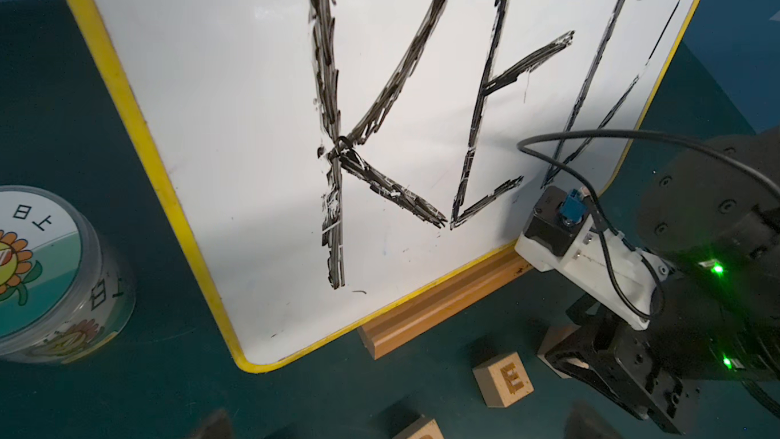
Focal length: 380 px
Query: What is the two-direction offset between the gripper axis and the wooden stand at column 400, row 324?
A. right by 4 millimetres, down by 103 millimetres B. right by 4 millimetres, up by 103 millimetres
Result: A. right by 4 millimetres, down by 103 millimetres
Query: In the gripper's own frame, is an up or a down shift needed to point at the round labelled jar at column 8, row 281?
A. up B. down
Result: B. down
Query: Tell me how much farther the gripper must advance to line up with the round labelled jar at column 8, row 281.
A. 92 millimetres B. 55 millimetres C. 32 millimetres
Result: A. 92 millimetres
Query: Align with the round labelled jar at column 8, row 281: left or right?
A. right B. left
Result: B. left
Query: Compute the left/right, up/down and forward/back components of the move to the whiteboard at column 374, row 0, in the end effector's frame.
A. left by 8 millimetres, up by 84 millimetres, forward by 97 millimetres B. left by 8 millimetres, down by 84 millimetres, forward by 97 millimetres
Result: A. left by 8 millimetres, up by 84 millimetres, forward by 97 millimetres
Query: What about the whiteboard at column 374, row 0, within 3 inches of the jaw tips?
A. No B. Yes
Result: A. No
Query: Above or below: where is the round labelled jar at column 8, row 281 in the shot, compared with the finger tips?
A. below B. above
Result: B. above
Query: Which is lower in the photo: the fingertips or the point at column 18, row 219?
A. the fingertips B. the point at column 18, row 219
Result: A. the fingertips
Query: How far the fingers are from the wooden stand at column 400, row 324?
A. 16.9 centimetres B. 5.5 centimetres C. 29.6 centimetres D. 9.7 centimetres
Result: A. 16.9 centimetres
